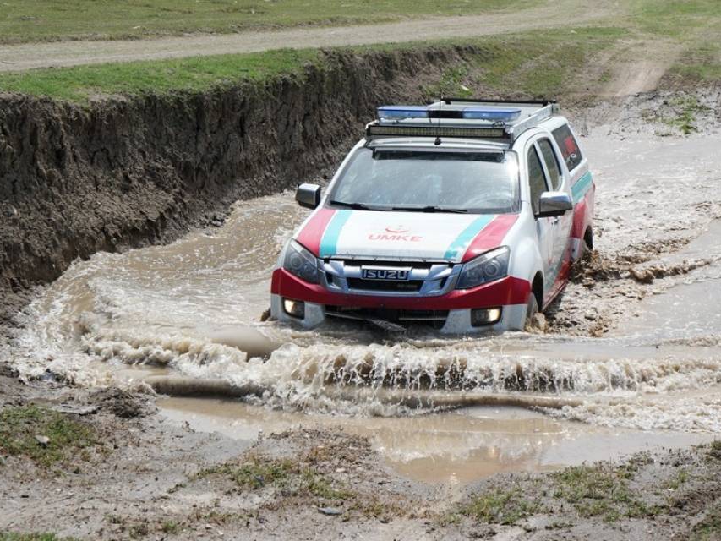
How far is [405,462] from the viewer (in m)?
16.8

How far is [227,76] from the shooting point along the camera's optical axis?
119ft

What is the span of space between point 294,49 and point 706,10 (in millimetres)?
36672

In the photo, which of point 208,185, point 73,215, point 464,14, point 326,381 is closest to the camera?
point 326,381

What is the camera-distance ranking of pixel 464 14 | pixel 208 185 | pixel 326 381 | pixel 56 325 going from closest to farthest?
pixel 326 381 < pixel 56 325 < pixel 208 185 < pixel 464 14

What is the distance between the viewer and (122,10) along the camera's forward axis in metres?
56.6

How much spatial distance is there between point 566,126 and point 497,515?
14.4 m

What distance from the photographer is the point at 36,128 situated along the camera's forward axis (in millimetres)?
27561

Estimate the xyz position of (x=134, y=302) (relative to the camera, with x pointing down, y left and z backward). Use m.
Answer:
(0.29, 2.09, -24.50)

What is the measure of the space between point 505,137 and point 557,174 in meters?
1.78

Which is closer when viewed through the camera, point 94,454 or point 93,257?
point 94,454

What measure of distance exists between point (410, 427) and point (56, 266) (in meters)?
9.07

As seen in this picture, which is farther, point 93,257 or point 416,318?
point 93,257

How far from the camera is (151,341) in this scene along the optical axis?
21.3m

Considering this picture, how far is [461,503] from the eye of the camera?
48.1 ft

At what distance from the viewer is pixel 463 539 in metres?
13.1

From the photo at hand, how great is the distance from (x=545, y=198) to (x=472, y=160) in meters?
1.14

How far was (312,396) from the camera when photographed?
1923 centimetres

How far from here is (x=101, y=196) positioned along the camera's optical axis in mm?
29409

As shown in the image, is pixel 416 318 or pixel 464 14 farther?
pixel 464 14

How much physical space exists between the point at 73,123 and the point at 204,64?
28.1 ft

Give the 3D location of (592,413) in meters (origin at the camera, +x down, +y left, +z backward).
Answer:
(1.01, -1.63, -18.50)

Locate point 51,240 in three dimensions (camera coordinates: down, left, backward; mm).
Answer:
(-303, 3115, -26742)
